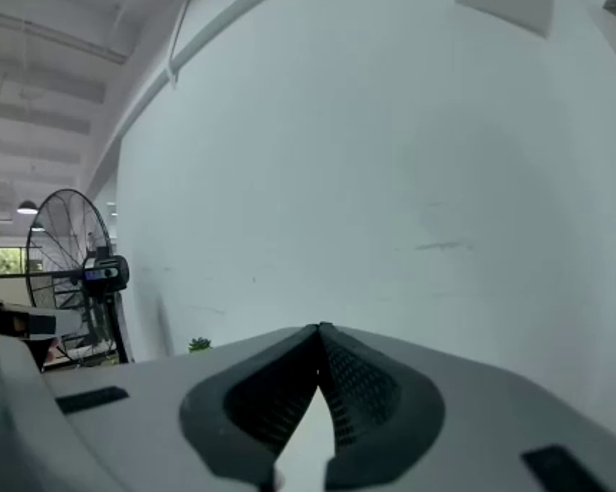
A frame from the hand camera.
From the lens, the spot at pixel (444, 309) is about 0.361 m away.
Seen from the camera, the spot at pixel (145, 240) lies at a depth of 1.023 m.
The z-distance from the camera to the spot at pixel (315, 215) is 0.491 m.
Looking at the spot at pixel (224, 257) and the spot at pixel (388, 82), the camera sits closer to the spot at pixel (388, 82).
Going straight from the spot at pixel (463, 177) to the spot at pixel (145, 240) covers 1.346 m.
